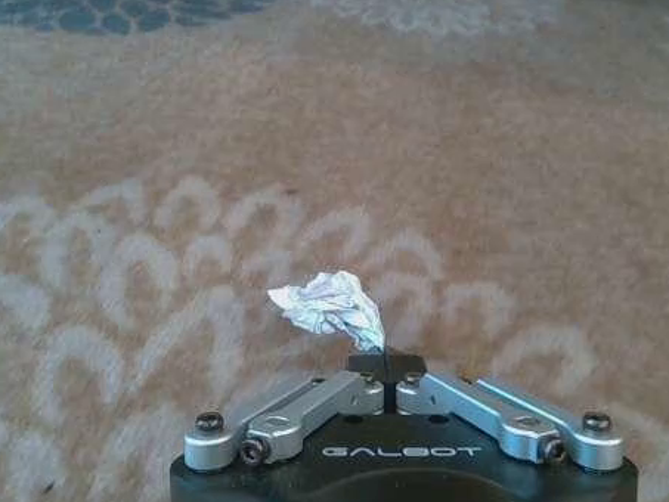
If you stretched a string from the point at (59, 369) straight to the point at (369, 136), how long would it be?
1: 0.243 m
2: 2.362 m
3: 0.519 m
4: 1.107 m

1

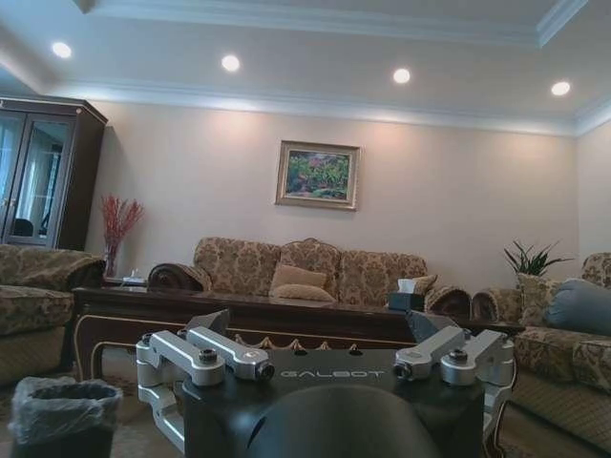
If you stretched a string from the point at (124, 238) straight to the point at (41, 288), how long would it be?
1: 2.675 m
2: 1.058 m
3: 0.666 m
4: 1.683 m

4

